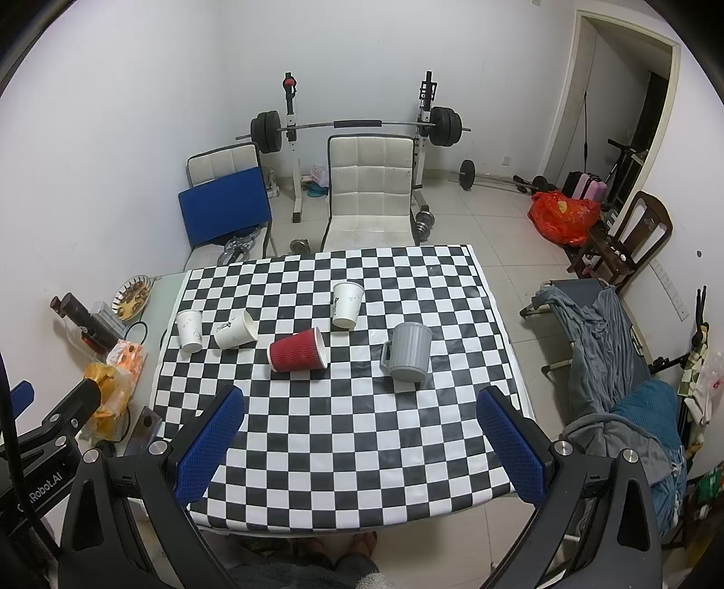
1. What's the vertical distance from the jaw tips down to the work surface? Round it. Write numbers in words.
Seventeen inches
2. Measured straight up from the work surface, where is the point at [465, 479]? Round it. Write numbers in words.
Zero inches
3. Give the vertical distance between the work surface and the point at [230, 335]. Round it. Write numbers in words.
Two inches
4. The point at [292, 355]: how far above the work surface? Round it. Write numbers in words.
Three inches
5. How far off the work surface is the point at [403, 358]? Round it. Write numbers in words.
Three inches
